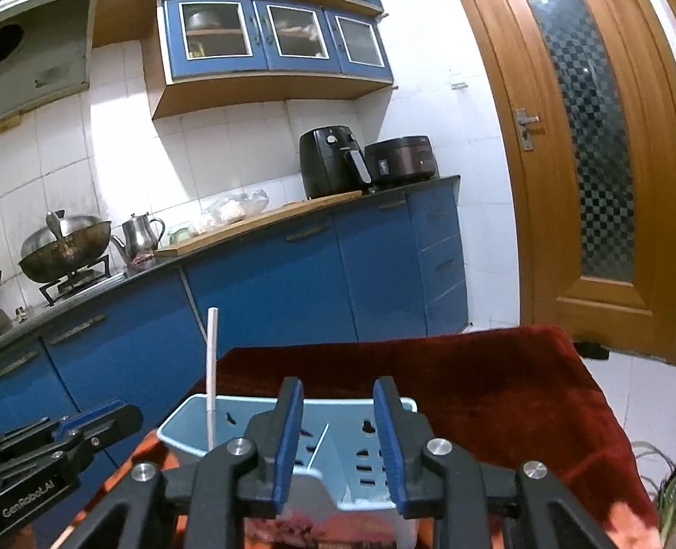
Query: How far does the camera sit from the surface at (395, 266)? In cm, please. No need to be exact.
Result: It's roughly 117 cm from the lens.
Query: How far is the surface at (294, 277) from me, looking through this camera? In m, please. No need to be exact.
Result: Estimated at 0.89 m.
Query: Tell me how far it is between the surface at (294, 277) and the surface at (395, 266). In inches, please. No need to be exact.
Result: Close to 17 in.
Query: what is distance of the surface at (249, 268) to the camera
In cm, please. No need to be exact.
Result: The surface at (249, 268) sits about 80 cm away.
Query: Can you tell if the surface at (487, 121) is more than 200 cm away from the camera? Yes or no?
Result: No
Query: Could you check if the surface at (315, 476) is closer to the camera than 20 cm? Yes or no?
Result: Yes
